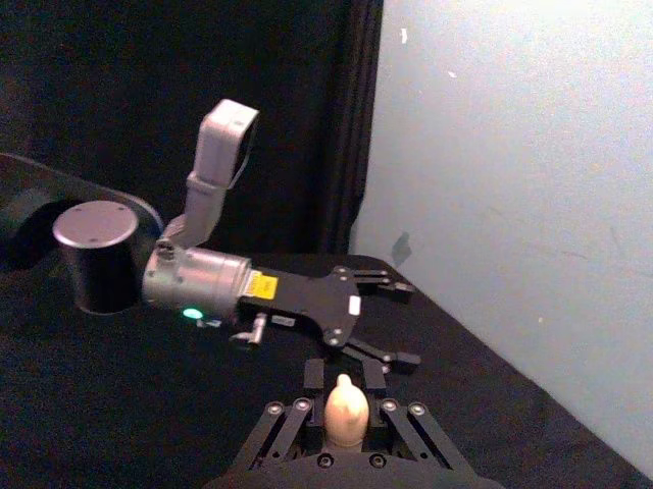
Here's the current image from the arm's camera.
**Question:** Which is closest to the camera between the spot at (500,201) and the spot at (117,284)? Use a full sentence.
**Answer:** In this photo, of the spot at (500,201) and the spot at (117,284), the one closer to the camera is the spot at (117,284).

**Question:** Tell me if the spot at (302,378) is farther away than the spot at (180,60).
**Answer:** no

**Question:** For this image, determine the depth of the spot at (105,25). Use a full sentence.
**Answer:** The spot at (105,25) lies at roughly 0.726 m from the camera.

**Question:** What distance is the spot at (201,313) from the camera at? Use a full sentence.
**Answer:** Along the camera's viewing axis, the spot at (201,313) is 0.324 m out.

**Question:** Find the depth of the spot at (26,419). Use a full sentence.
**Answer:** The spot at (26,419) sits 0.337 m from the camera.

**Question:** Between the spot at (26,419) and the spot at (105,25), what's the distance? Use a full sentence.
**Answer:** The distance from the spot at (26,419) to the spot at (105,25) is 0.688 m.

